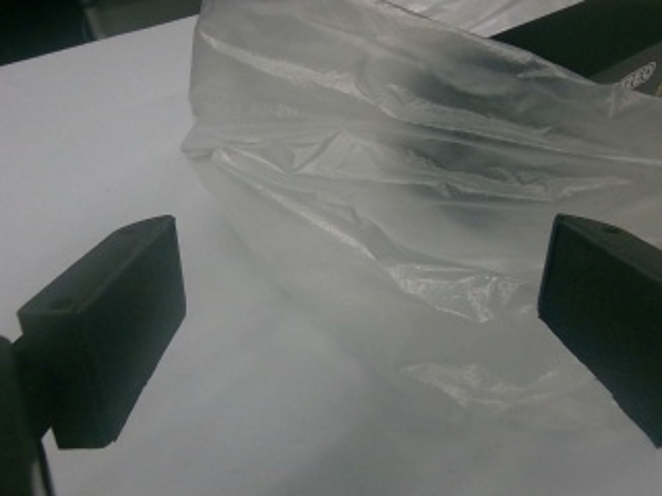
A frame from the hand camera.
<question>What's the length of the vector from the point at [205, 474] to the point at [584, 54], in cm? Round it.</question>
<answer>Roughly 20 cm in a straight line.</answer>
<question>The point at [280, 387] to the point at [329, 42], how far, in cm? Round it.</question>
<answer>11 cm or so.</answer>
<question>Of the two, the point at [81, 389] and the point at [584, 54], which one is farther back?</question>
<answer>The point at [584, 54].</answer>
<question>Can you tell me whether the point at [280, 387] or the point at [567, 408] is closer to the camera?</question>
<answer>That's the point at [567, 408].</answer>
<question>Tell me the distance from the camera to the point at [332, 290]. Answer in cm. Round it.</question>
<answer>13 cm.</answer>
